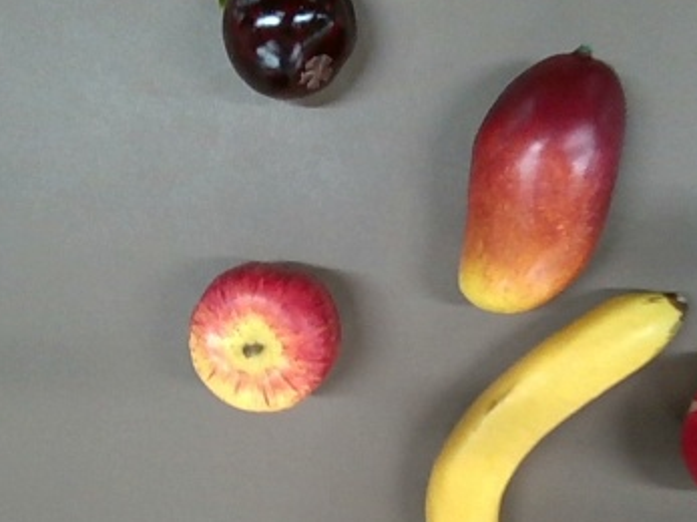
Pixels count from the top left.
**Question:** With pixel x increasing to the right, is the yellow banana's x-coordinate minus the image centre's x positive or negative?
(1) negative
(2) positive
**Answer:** 2

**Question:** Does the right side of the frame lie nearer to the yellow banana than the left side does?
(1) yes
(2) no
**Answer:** 1

